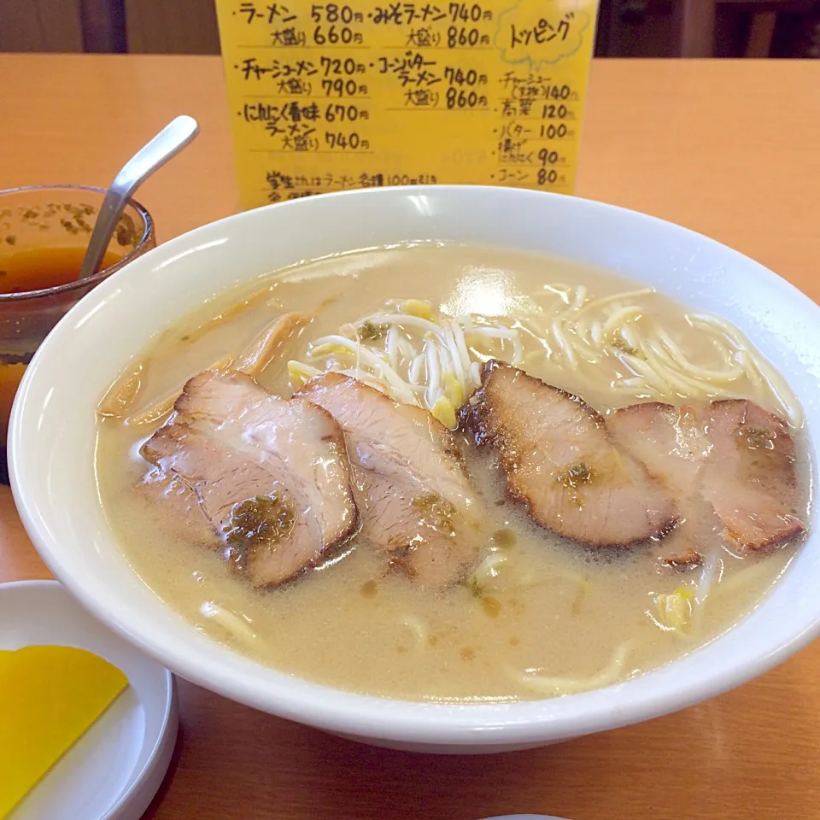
<question>Okay, and how long is the ramen noodle soup?</question>
<answer>Around 19.0cm</answer>
<question>The sliced chashu pork at <260, 473>: how wide?</question>
<answer>Around 4.3cm</answer>
<question>The metal spoon is how far from the camera?</question>
<answer>Around 37.5cm</answer>
<question>What's the depth of the thin chashu slice at <565, 462> in this frame?</question>
<answer>Around 30.2cm</answer>
